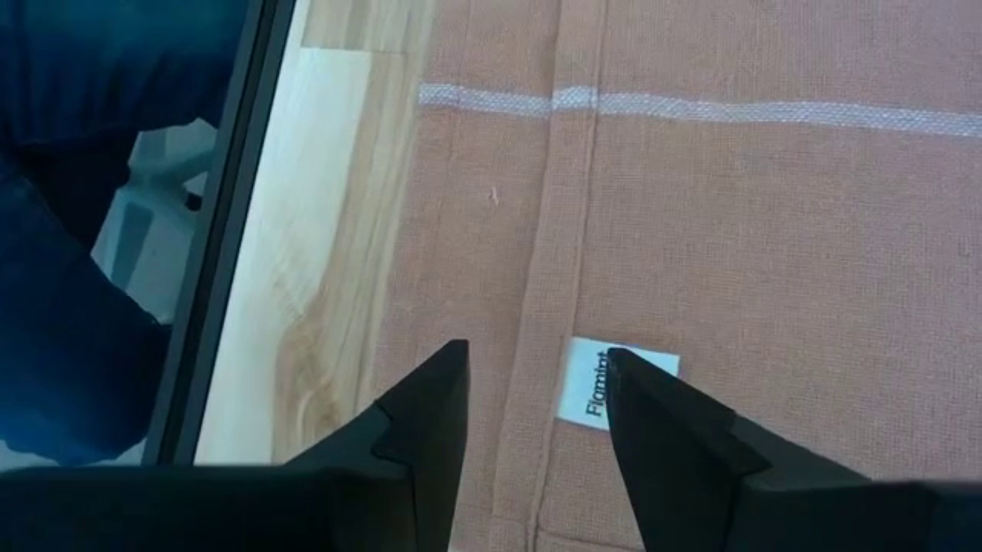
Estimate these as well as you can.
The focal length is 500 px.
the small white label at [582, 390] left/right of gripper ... Right
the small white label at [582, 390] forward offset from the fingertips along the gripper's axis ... 33mm
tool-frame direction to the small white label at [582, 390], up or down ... Down
